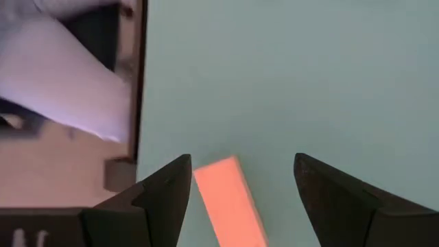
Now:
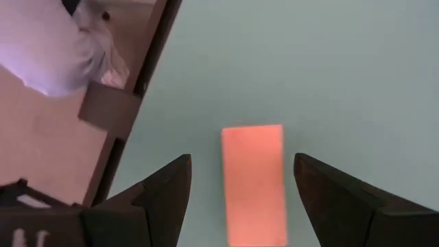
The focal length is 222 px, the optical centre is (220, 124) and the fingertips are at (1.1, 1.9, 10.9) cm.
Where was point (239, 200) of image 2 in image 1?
[220, 217]
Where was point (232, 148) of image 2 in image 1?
[203, 182]
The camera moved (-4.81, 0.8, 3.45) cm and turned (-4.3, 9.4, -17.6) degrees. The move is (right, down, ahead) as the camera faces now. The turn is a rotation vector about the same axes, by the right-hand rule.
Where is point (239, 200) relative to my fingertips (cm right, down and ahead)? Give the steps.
Same point in image 1: (220, 217)
Lens distortion: small
Corrected for the turn = (220, 217) rotated by (4.3, -9.4, 17.6) degrees = (159, 190)
Disparity in x = 159 − 239 = -80 px
Pixels from centre = 159 − 220 = -61 px
Depth = (focal length × move right − pixels from centre × move ahead) / disparity = (222 × (-4.81) − (-61) × 3.45) / (-80) = (-1067.82 − (-210.45)) / (-80) = -857.37 / (-80) = 10.7 cm
Right of the camera = (x − centre x) × depth / focal length = (239 − 220) × 10.7 / 222 = 0.9 cm
Down from the camera = (y − centre y) × depth / focal length = (200 − 124) × 10.7 / 222 = 3.7 cm
Offset = (right, down, depth) − fingertips = (0.9, 3.7, 10.7) − (1.1, 1.9, 10.9) = (-0.2, 1.8, -0.2) cm
Would the fingertips close on that exact spot? maybe
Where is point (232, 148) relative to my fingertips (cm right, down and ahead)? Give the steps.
Same point in image 1: (203, 182)
Lens distortion: small
Corrected for the turn = (203, 182) rotated by (4.3, -9.4, 17.6) degrees = (152, 153)
Disparity in x = 152 − 232 = -80 px
Pixels from centre = 152 − 220 = -68 px
Depth = (focal length × move right − pixels from centre × move ahead) / disparity = (222 × (-4.81) − (-68) × 3.45) / (-80) = (-1067.82 − (-234.6)) / (-80) = -833.22 / (-80) = 10.4 cm
Right of the camera = (x − centre x) × depth / focal length = (232 − 220) × 10.4 / 222 = 0.6 cm
Down from the camera = (y − centre y) × depth / focal length = (148 − 124) × 10.4 / 222 = 1.1 cm
Offset = (right, down, depth) − fingertips = (0.6, 1.1, 10.4) − (1.1, 1.9, 10.9) = (-0.5, -0.8, -0.5) cm
Would the fingertips close on that exact spot? yes
